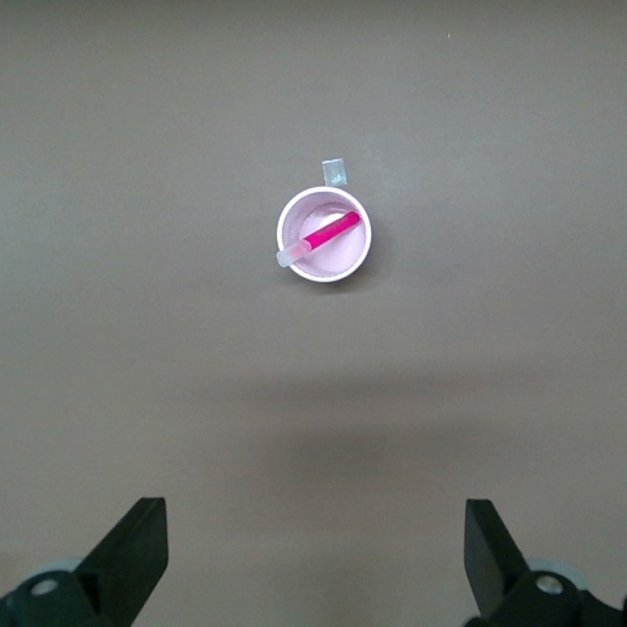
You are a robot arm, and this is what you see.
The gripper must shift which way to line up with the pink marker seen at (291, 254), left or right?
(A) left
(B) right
(A)
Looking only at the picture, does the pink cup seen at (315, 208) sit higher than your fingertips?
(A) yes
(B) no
(A)
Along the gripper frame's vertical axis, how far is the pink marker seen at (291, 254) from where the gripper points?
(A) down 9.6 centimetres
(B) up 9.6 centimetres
(B)
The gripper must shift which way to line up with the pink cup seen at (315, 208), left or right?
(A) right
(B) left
(B)
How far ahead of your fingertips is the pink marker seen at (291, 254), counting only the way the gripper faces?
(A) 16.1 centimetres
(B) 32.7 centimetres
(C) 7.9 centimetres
(B)
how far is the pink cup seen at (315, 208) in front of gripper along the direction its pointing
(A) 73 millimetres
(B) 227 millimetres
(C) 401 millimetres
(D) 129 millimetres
(C)
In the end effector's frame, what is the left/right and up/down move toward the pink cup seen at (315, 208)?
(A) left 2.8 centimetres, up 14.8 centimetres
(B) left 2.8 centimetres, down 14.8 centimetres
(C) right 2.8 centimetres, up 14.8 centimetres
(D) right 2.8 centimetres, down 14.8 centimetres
(A)
